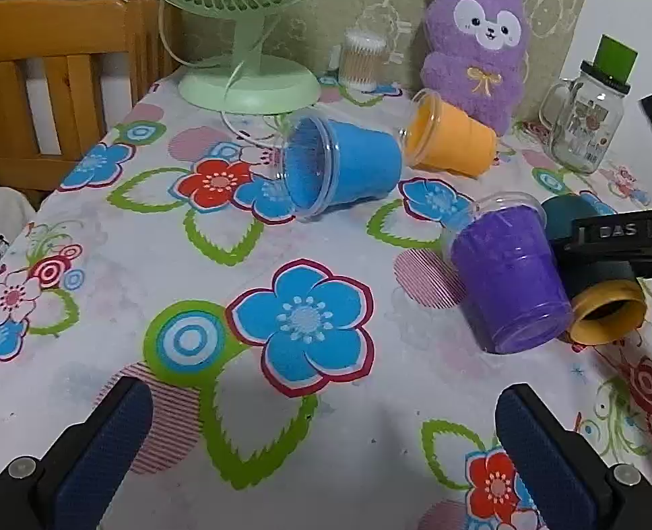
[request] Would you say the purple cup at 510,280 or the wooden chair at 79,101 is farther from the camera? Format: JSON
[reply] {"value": "wooden chair"}
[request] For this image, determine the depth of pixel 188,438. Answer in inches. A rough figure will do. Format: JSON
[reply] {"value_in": 7}
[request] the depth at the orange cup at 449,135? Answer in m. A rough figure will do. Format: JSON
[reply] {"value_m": 0.35}
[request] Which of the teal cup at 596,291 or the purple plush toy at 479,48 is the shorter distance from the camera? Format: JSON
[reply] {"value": "teal cup"}
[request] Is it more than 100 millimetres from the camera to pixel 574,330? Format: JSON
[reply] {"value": true}
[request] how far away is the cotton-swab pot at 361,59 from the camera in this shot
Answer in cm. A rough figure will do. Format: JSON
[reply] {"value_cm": 49}
